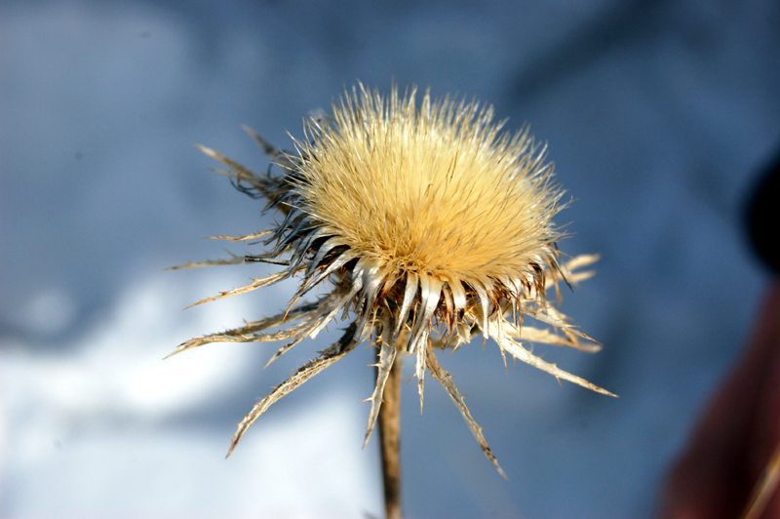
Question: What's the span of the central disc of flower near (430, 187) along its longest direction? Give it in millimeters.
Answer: 25 millimeters

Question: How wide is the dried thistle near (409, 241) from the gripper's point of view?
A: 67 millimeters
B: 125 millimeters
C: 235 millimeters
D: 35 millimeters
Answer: D

